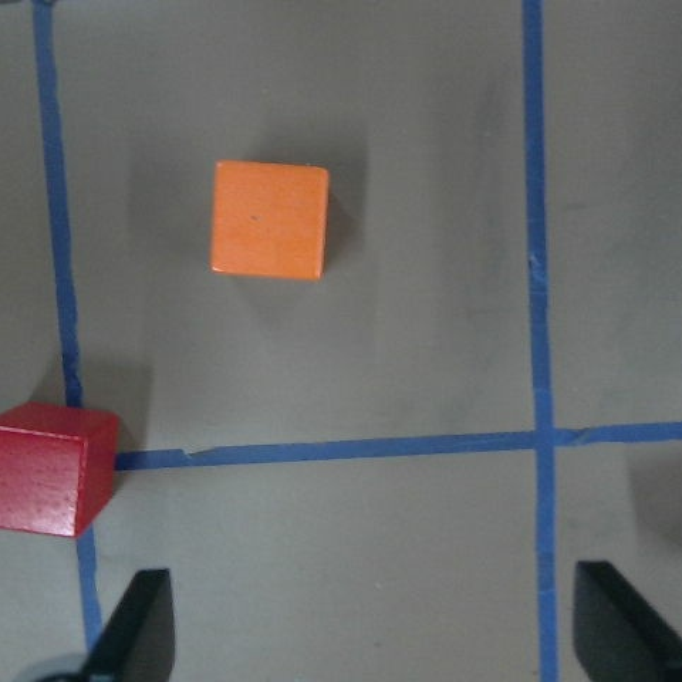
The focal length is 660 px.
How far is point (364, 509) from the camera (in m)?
0.35
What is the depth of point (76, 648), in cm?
36.0
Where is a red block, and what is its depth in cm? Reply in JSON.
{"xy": [47, 455], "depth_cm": 29.9}
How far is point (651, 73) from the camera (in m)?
0.33
